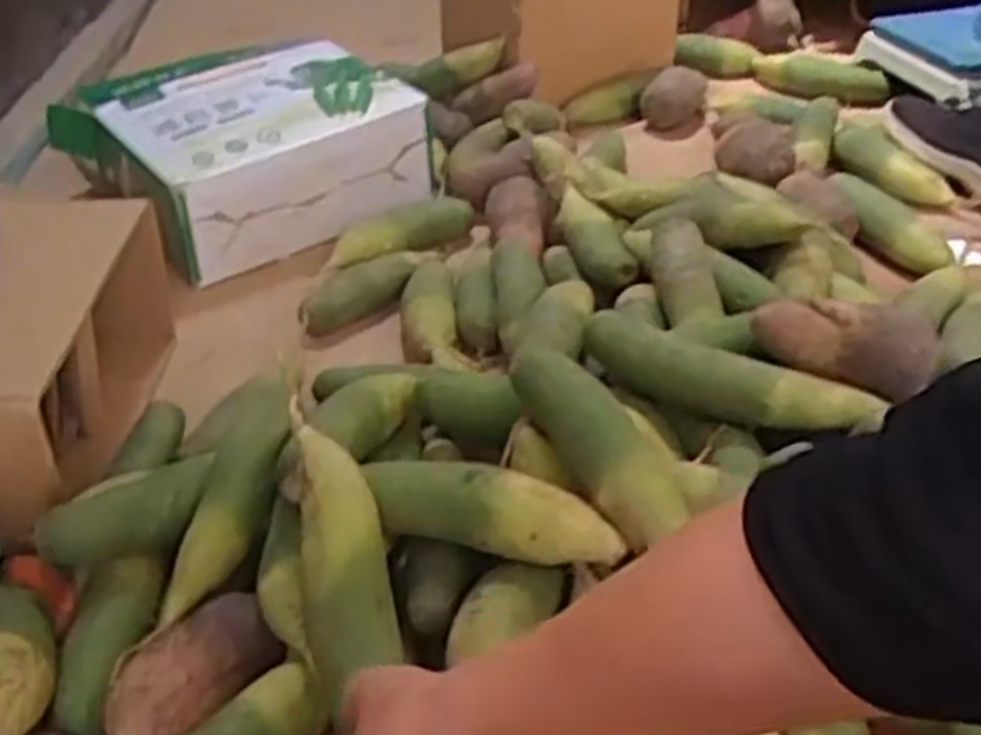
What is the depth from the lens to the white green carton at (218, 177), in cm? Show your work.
Edges: (103, 189), (414, 87)
Physical size parallel to the image plane ≈ 43.2 cm
Size in the image = √((414 - 103)² + (189 - 87)²) = 327 px
Focal length ≈ 1050 px
Distance = focal length × physical size / size in the image = 1050 × 43.2 / 327 = 138.7 cm
